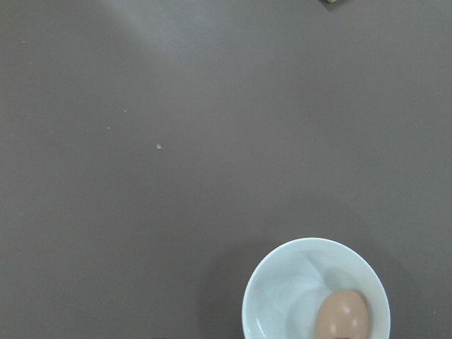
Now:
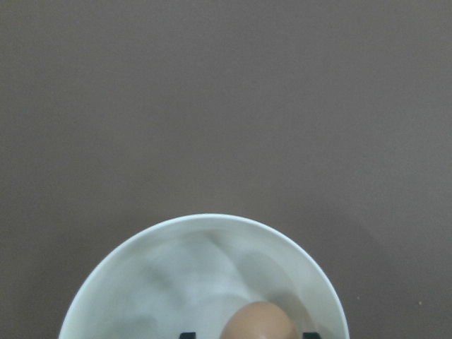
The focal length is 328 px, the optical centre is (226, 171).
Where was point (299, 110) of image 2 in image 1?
[338, 176]
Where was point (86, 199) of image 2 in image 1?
[210, 224]
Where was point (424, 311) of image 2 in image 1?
[424, 313]
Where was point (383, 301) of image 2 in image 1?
[395, 303]
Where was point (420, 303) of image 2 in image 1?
[421, 307]
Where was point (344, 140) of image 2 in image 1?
[367, 196]
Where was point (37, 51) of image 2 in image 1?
[186, 137]
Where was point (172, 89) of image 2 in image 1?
[261, 161]
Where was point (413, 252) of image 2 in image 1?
[415, 272]
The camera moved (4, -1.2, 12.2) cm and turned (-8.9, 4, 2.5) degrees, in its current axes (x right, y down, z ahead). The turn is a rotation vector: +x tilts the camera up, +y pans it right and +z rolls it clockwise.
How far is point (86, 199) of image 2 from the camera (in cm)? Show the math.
Same point in image 1: (210, 224)
Lens distortion: small
Without the rotation = (210, 224) rotated by (8.9, -4, -2.5) degrees = (188, 174)
Shift in x = 188 - 86 = 102 px
Pixels from centre = 188 - 226 = -38 px
Depth = (focal length * move right - pixels from centre * move ahead) / shift = (328 * 4 - (-38) * 12.2) / 102 = (1312 - (-463.6)) / 102 = 1775.6 / 102 = 17.4 cm
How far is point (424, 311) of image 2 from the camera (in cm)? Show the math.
Same point in image 1: (424, 313)
Lens distortion: small
Without the rotation = (424, 313) rotated by (8.9, -4, -2.5) degrees = (390, 244)
Shift in y = 244 - 311 = -67 px
Pixels from centre = 244 - 171 = 73 px
Depth = (focal length * move down - pixels from centre * move ahead) / shift = (328 * (-1.2) - 73 * 12.2) / (-67) = (-393.6 - 890.6) / (-67) = -1284.2 / (-67) = 19.2 cm
